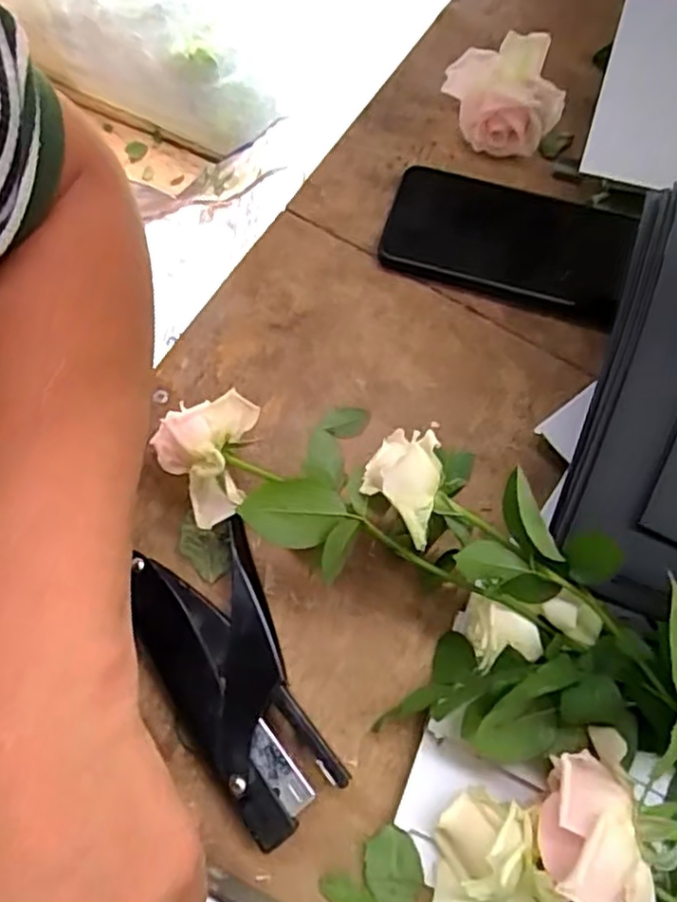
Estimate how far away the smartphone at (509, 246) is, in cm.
42.0
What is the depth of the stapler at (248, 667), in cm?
33.0
